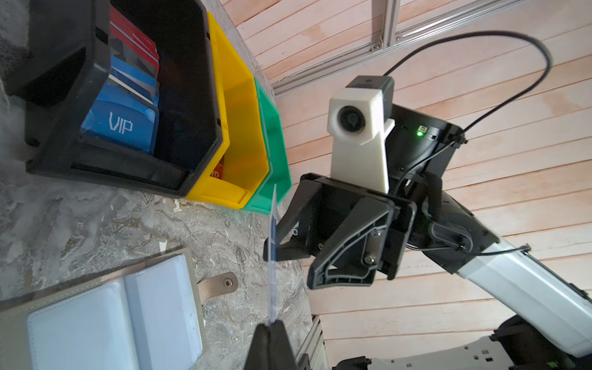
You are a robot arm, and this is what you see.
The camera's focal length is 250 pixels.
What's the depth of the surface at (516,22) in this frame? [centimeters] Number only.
74.2
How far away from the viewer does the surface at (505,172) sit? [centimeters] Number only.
71.0
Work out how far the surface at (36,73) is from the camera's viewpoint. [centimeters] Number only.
12.7
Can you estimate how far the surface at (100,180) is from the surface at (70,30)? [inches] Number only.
3.2
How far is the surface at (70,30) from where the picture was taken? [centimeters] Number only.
12.8
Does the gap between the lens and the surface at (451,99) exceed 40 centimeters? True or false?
true
